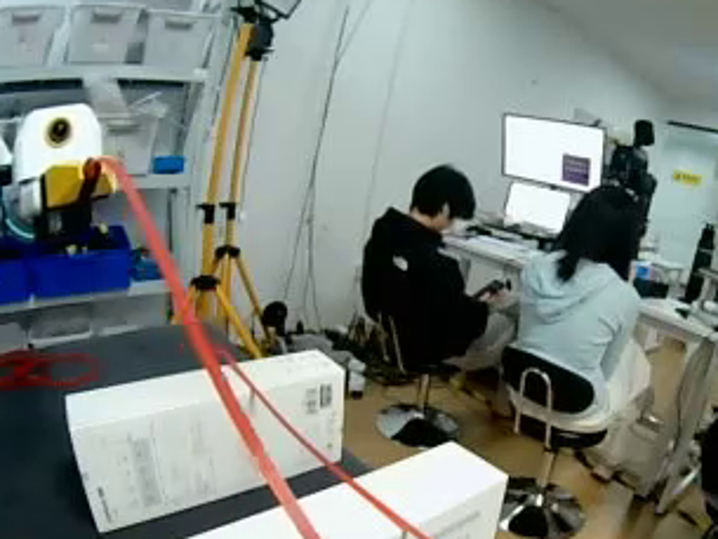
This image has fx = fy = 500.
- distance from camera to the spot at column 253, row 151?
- about 99.7 inches
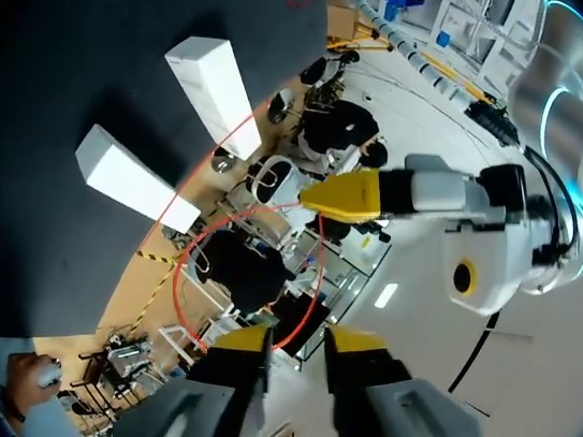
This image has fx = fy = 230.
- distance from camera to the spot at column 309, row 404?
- about 123.5 inches
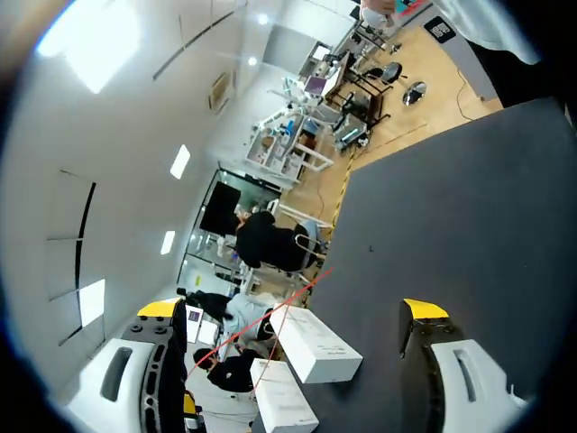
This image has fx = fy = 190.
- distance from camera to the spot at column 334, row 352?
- about 11.1 inches
